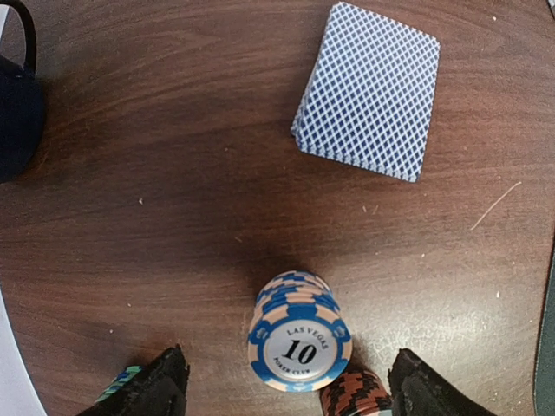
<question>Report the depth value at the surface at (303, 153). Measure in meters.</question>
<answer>0.148m</answer>
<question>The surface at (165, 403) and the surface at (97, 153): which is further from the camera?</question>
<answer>the surface at (97, 153)</answer>
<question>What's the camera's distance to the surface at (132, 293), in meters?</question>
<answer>0.151m</answer>
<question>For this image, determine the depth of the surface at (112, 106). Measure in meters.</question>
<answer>0.144m</answer>
